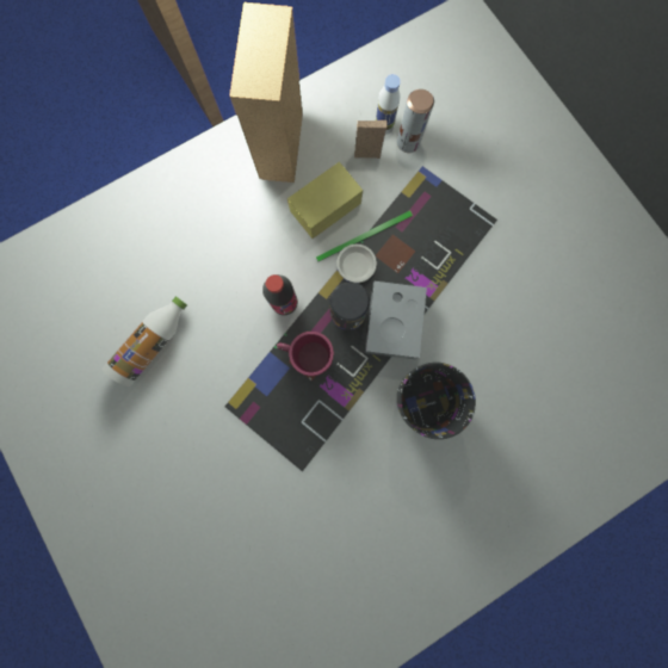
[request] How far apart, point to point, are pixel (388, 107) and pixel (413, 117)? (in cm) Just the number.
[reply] 7.0
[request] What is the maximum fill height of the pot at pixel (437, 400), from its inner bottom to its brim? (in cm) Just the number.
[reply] 10.2
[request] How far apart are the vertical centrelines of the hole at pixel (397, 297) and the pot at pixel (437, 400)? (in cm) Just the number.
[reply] 21.0
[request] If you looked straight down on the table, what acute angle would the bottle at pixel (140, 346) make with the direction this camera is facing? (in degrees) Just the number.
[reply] 37
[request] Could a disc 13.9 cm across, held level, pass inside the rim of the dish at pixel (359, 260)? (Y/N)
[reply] N
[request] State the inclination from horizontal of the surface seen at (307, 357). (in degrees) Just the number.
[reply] 0
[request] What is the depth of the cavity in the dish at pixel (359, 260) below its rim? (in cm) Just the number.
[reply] 1.3
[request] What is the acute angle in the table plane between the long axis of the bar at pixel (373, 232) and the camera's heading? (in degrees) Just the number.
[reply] 62
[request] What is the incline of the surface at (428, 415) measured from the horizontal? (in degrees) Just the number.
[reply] 0
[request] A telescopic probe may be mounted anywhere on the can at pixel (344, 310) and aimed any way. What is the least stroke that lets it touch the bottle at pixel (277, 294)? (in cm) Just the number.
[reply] 7.0
